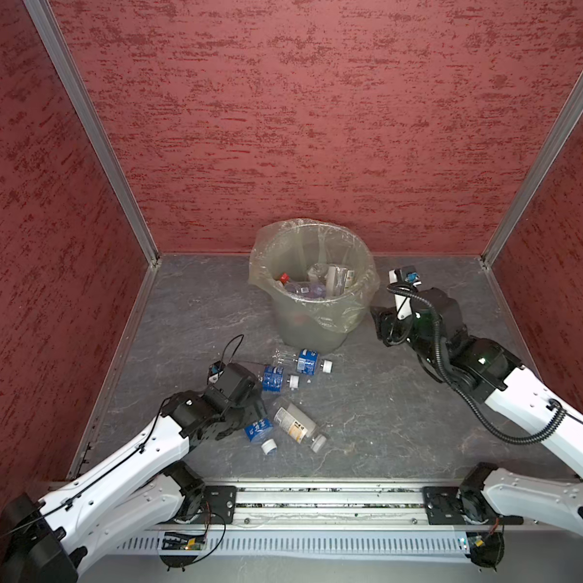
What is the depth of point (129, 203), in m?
1.08
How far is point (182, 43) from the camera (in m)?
0.77
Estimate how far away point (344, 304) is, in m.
0.77
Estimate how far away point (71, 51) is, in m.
0.79
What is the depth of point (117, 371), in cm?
100.0
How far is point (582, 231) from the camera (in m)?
0.86
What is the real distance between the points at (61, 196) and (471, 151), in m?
1.04
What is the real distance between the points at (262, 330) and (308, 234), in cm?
32.6
